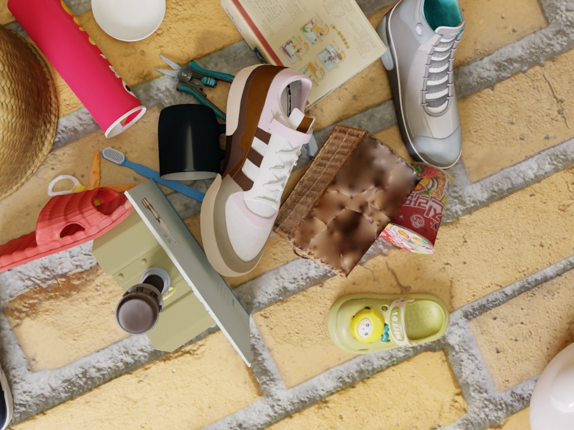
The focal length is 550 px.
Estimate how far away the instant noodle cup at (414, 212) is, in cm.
80.3
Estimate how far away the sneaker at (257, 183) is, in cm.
72.5
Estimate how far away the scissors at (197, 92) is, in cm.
79.7
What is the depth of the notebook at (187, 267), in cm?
72.2
